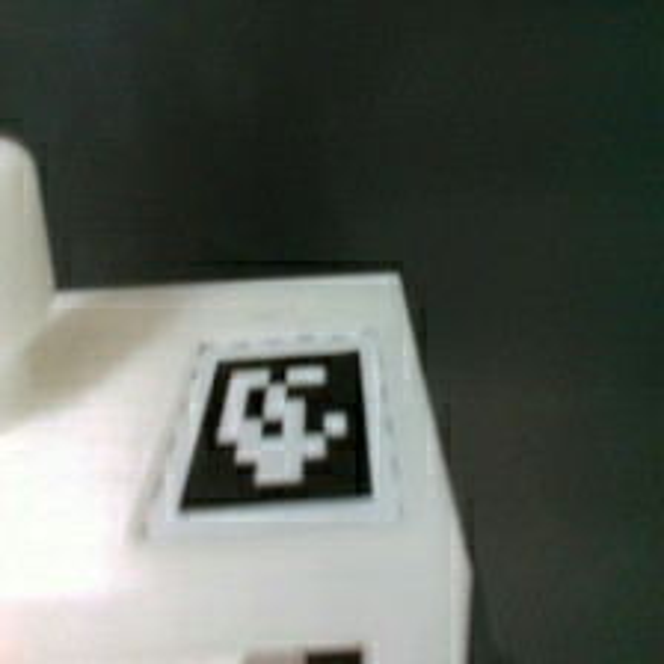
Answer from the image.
### The spot at pixel (69, 211) — depth? (in mm) Number only.
136

### Let me know the depth of the spot at pixel (549, 404). (in mm) Number only.
154

### I want to know how far the spot at pixel (363, 146) is from the spot at pixel (69, 211). (in mm) Number only.
86

### How far is the spot at pixel (363, 146) from where the picture was taken? (in mm) Number only.
135

### Taking depth into account, what's the distance between the spot at pixel (520, 297) and the spot at pixel (549, 404)? (in mm) Number only.
25

### Let me know the depth of the spot at pixel (268, 111). (in mm) Number only.
132

### The spot at pixel (268, 111) to the spot at pixel (54, 72), how far? (in mm) Number only.
58

